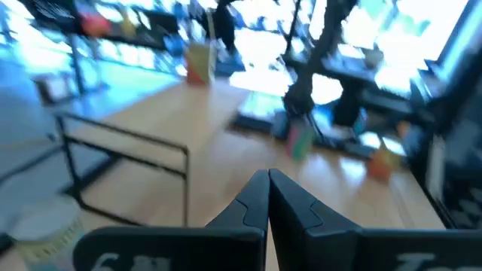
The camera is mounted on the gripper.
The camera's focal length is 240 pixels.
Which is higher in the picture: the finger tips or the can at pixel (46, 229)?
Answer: the finger tips
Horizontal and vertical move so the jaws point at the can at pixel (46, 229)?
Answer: 237mm left, 138mm down
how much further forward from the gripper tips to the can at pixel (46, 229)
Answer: 127mm
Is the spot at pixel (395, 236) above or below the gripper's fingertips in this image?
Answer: below
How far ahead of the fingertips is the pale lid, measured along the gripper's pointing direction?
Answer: 149mm
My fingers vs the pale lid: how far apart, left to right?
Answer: 249mm left
